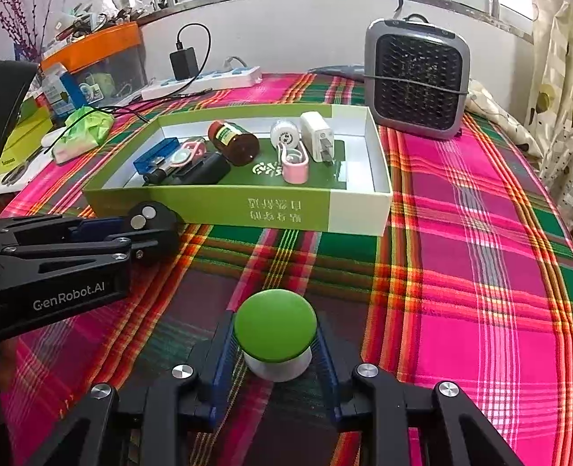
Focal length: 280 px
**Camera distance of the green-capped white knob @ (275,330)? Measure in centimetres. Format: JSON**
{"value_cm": 10.1}

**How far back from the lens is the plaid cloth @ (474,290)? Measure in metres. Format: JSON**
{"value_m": 0.140}

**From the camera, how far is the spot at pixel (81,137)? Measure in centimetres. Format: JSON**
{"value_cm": 31.3}

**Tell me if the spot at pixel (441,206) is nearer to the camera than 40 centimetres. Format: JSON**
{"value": true}

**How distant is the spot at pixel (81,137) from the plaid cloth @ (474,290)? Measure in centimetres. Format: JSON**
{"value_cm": 49.5}

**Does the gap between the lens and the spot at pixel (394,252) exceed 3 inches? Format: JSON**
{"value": true}

